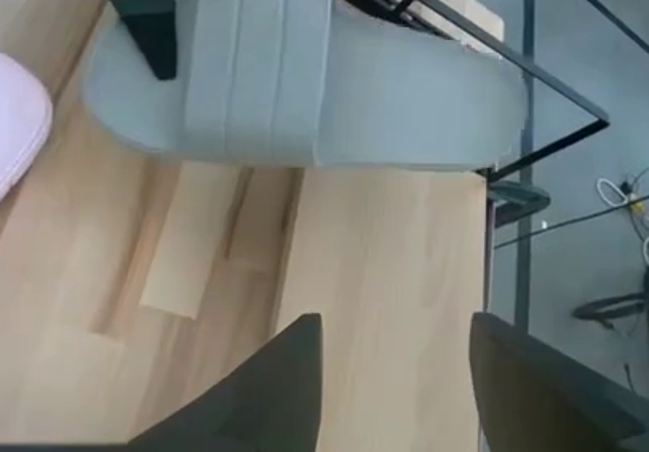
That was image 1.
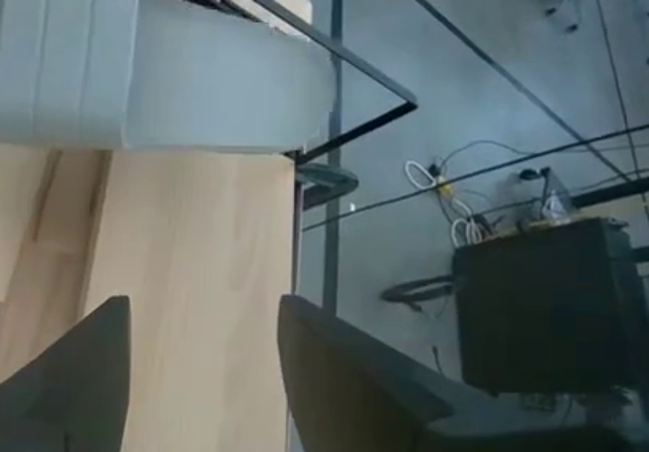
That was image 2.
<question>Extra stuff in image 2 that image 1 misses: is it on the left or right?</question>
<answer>right</answer>
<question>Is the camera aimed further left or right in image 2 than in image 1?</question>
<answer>right</answer>
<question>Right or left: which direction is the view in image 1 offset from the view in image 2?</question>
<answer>left</answer>
